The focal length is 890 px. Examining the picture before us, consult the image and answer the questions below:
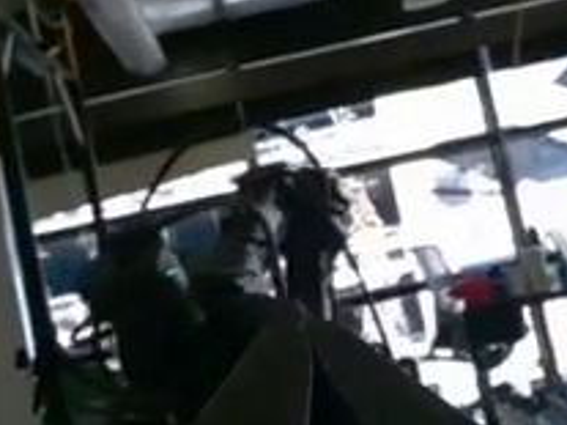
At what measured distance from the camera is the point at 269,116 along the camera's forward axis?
5.051 metres

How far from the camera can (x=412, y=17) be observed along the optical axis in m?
4.973

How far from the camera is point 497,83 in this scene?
4.911m

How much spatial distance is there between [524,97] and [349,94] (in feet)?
3.091

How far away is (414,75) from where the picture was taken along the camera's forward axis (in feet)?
16.253

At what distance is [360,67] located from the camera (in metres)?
4.985

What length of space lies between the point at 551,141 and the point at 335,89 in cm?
119.8

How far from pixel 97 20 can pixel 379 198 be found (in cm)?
177.0

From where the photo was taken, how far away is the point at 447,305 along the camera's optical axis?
176.99 inches

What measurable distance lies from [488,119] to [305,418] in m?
4.970

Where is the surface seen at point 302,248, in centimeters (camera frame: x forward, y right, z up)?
(81.3, 1.6, -3.2)

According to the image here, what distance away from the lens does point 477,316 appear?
14.415ft

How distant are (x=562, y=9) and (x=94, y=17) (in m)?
2.504

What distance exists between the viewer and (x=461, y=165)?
4.886 m

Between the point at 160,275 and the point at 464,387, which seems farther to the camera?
the point at 464,387

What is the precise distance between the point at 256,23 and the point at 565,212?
6.515 feet

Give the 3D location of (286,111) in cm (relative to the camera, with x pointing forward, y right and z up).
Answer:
(503.4, 0.8, 57.0)

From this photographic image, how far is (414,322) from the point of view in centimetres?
473.5

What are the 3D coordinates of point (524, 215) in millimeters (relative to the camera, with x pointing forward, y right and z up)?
(4815, 1274, -13)
